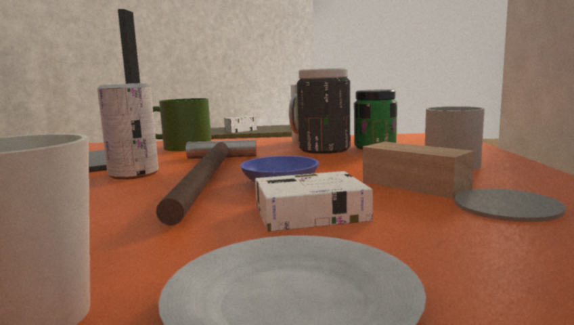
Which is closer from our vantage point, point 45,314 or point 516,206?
point 45,314

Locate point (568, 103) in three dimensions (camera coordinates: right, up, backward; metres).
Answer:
(0.429, 0.090, -0.653)

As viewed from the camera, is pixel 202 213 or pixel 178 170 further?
pixel 178 170

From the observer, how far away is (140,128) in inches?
21.72

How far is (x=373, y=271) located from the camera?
9.99 inches

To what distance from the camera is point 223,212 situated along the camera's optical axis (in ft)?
1.34

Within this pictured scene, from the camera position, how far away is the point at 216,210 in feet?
1.37

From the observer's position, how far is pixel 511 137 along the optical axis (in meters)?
0.83

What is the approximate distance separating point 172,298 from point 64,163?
0.09m

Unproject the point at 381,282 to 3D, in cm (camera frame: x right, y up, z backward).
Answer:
(5.3, -6.8, -24.2)

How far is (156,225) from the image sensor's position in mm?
378

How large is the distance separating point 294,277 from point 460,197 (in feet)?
0.75

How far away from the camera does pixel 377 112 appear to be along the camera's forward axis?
682 millimetres

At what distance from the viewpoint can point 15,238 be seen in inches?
7.78

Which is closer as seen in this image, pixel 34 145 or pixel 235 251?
pixel 34 145

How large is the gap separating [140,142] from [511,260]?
442mm

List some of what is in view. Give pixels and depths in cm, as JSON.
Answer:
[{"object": "box", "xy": [313, 200], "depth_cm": 35.6}, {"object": "can", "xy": [128, 130], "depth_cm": 54.4}, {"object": "mug", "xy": [183, 122], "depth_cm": 75.0}, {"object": "plate", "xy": [294, 286], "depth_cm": 25.3}]

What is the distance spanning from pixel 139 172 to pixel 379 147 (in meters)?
0.31
